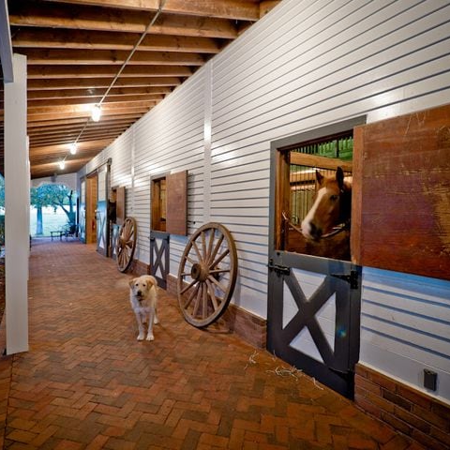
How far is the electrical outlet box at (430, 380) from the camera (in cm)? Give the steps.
Edge pixels: (430, 369), (429, 391)
True size ≈ 15.9 cm
Size in the image = √((430 - 429)² + (391 - 369)²) = 22 px
Focal length ≈ 300 px
Distance = focal length × true size / size in the image = 300 × 15.9 / 22 = 216.8 cm
